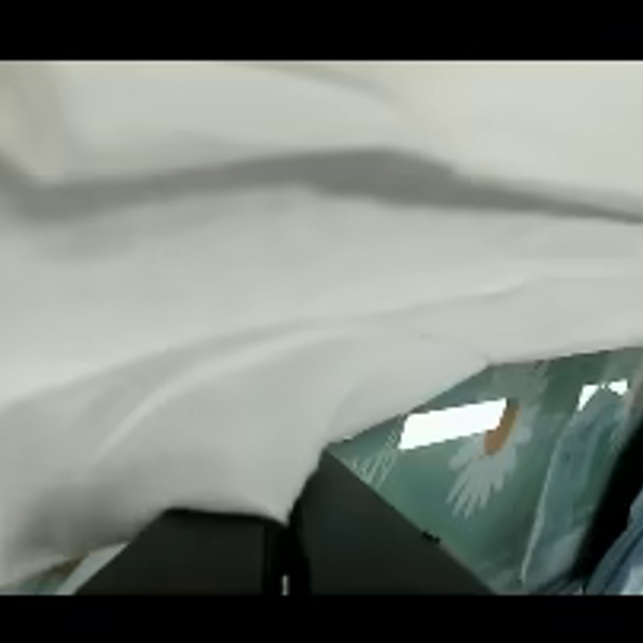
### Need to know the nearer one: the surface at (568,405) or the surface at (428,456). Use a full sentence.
The nearer to the camera, of the surface at (568,405) and the surface at (428,456), is the surface at (428,456).

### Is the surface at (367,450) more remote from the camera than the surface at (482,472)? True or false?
False.

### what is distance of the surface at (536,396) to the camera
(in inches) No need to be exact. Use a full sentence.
The surface at (536,396) has a depth from the camera of 21 inches.

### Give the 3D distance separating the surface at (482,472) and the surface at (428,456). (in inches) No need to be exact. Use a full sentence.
The real-world distance between the surface at (482,472) and the surface at (428,456) is approximately 3 inches.

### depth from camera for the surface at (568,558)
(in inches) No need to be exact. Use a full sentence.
The z-distance from the camera to the surface at (568,558) is 29 inches.

